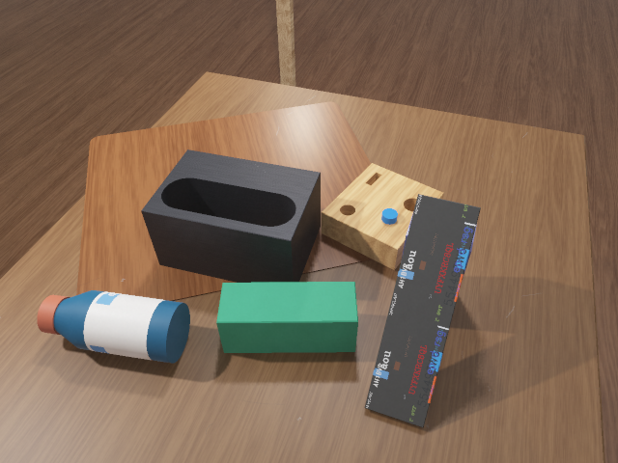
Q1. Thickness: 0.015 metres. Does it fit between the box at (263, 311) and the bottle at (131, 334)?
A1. Yes

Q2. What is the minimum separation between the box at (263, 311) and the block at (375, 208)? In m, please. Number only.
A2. 0.061

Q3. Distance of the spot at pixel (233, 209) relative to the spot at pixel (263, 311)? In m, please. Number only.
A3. 0.120

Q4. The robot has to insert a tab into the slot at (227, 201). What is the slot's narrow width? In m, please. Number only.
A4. 0.040

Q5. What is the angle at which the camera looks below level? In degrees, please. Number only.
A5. 46

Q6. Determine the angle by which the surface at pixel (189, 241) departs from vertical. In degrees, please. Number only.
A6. 0

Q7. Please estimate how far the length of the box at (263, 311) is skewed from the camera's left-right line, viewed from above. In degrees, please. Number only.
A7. 0

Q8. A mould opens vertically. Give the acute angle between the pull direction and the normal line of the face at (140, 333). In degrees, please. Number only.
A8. 41

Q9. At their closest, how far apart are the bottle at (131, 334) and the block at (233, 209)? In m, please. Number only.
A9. 0.052

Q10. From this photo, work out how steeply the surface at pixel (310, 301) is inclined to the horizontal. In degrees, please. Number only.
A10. 0

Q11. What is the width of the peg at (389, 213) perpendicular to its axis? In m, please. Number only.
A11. 0.014

